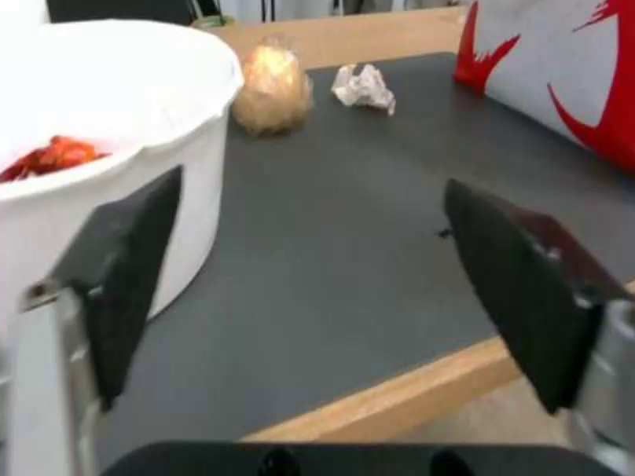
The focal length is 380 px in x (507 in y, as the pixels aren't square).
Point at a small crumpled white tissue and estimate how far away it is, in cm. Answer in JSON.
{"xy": [365, 87], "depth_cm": 43.2}
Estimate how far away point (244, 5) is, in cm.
296.8
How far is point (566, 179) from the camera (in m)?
0.34
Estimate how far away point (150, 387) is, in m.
0.19
